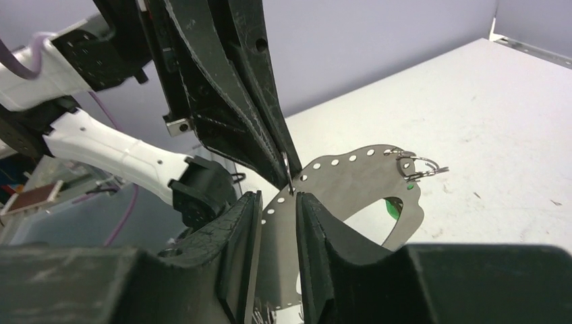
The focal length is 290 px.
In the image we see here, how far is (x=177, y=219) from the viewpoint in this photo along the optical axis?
0.572 m

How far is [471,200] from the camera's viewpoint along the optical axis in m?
0.436

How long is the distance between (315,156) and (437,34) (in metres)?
0.463

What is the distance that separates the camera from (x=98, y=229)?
0.616 m

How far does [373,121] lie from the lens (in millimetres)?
630

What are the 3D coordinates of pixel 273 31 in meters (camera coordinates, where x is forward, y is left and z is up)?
(0.612, 0.022, 0.272)

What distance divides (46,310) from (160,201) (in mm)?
646

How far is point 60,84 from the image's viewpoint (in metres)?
0.314

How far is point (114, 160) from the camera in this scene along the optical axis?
0.410 meters

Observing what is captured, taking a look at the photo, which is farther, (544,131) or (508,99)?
(508,99)

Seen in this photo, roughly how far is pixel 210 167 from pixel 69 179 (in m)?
0.594

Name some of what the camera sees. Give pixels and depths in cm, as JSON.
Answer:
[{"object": "thin curved metal plate", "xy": [351, 185], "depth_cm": 16.2}]

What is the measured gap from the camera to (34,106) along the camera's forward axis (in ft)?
1.264

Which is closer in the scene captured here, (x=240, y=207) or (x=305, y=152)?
(x=240, y=207)

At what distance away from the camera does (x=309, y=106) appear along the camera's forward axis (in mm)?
754

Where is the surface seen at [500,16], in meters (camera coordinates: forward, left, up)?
(0.727, -0.544, 0.364)

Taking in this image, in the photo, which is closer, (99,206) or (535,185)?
(535,185)

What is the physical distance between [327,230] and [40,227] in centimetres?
83.1
